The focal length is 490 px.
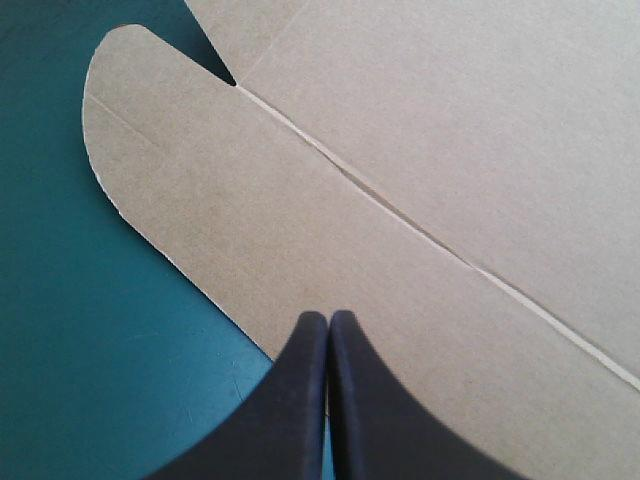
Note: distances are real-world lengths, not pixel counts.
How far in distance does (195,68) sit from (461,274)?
217 mm

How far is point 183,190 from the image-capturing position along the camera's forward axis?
288 mm

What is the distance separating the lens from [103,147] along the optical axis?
0.30 m

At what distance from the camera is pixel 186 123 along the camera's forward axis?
31.2 cm

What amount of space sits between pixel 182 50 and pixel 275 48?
6.4cm

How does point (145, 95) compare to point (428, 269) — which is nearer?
point (428, 269)

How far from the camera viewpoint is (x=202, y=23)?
1.166 feet

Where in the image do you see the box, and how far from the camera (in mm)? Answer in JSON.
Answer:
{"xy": [420, 180], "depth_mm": 297}

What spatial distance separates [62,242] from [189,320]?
86 mm

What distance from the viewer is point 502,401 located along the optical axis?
9.39 inches

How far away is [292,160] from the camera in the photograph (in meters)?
0.30

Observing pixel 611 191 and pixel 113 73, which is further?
pixel 113 73

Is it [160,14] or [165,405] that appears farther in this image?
[160,14]

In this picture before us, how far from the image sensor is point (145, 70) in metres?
0.33

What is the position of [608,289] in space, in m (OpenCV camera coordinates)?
(0.155, 0.039, 0.267)

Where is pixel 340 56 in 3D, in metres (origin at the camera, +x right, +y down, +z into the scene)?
(0.015, -0.112, 0.346)

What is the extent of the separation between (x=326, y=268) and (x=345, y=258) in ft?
0.04

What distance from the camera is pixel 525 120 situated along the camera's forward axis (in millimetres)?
322
